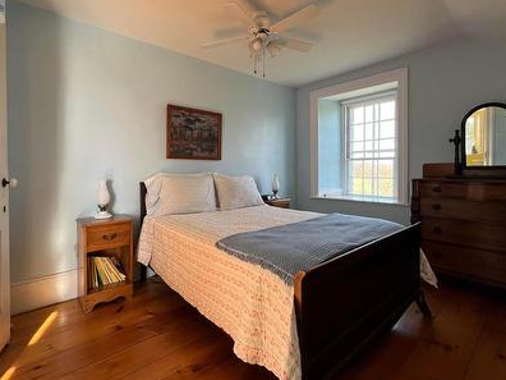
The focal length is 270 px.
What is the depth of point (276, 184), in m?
3.715
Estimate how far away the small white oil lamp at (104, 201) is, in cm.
238.5
